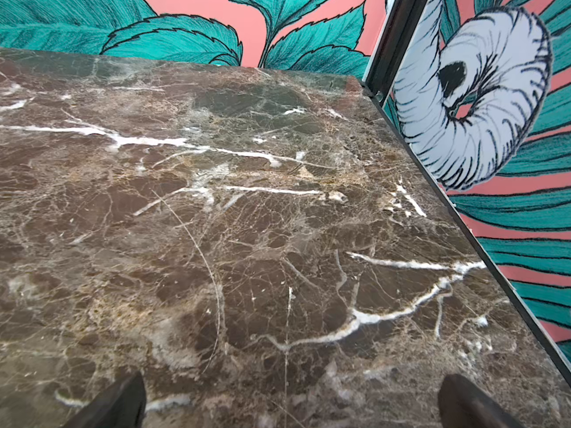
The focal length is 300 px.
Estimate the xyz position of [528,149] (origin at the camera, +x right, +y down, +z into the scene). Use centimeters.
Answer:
(22.0, -5.5, 26.6)

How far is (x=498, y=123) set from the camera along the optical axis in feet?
0.96

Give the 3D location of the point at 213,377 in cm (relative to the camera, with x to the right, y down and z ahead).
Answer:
(-3.6, 7.8, 15.0)

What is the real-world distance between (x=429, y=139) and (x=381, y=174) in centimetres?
14.2

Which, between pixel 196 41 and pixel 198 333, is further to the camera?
pixel 196 41

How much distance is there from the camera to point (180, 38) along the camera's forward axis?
363 millimetres

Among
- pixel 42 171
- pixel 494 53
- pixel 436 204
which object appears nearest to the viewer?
pixel 42 171

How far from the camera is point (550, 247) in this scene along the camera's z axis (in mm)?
251

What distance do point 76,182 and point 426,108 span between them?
1.248 feet

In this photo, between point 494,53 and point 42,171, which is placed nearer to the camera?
point 42,171

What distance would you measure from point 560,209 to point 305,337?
0.24 metres

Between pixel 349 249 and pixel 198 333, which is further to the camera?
pixel 349 249

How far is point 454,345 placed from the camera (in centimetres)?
18.3

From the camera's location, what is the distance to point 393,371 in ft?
0.55

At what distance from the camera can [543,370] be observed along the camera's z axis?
183 millimetres

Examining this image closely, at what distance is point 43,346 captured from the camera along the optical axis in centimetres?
14.6

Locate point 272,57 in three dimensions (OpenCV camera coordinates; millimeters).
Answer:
(-16, -196, 401)

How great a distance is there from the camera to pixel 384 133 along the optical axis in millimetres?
328

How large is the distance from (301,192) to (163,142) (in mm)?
123

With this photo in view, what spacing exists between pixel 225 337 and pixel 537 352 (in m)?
0.20

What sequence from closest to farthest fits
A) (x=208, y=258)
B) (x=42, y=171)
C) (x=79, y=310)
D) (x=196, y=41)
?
1. (x=79, y=310)
2. (x=208, y=258)
3. (x=42, y=171)
4. (x=196, y=41)

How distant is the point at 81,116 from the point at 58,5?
0.16 m

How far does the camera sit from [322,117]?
322 millimetres
